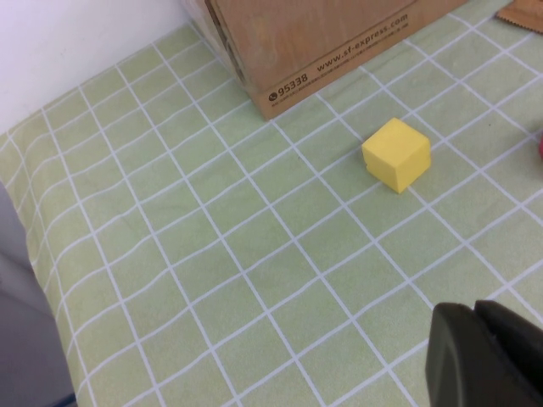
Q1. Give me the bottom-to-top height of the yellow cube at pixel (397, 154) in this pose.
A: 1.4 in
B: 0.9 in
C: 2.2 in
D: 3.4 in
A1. A

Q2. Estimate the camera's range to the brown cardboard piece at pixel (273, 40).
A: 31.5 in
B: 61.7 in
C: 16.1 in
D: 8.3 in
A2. C

